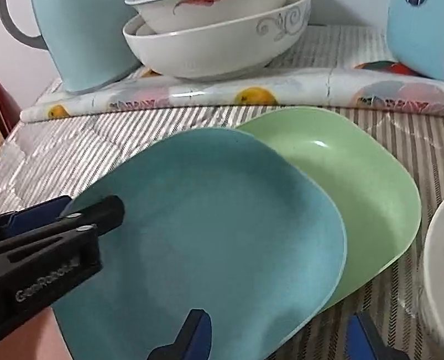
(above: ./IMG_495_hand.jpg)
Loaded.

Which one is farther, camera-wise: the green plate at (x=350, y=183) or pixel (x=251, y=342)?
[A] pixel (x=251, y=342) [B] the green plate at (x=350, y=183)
B
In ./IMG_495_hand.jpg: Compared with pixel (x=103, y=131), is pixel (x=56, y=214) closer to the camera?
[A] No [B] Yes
B
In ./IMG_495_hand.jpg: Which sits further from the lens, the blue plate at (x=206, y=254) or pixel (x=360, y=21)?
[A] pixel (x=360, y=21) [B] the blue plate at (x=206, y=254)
A
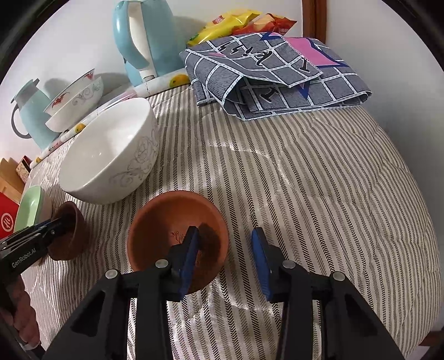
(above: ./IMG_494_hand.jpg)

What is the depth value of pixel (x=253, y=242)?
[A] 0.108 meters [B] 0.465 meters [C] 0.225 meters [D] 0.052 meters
A
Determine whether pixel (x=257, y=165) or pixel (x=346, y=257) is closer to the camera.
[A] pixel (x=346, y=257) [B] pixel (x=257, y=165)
A
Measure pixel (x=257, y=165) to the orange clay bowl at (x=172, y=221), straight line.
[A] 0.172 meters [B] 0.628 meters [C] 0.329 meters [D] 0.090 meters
D
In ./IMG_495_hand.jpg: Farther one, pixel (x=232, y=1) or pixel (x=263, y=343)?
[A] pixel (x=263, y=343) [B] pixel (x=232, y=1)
B
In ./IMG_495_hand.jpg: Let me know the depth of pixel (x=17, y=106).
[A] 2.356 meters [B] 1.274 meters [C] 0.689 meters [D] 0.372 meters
C
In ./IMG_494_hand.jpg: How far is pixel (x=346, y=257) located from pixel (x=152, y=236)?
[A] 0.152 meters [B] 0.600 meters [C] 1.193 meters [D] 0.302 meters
A
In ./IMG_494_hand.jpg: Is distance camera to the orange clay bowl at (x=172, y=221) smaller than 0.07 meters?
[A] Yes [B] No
B
